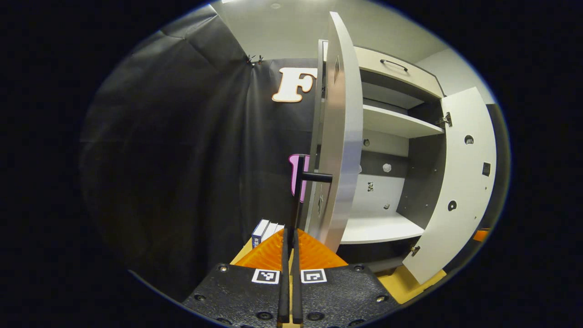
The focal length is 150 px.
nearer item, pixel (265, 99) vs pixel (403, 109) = Pixel (403, 109).
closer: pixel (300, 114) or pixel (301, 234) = Pixel (301, 234).
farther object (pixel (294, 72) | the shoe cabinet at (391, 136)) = Pixel (294, 72).
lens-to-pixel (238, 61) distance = 199 millimeters.
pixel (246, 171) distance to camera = 255 millimeters.
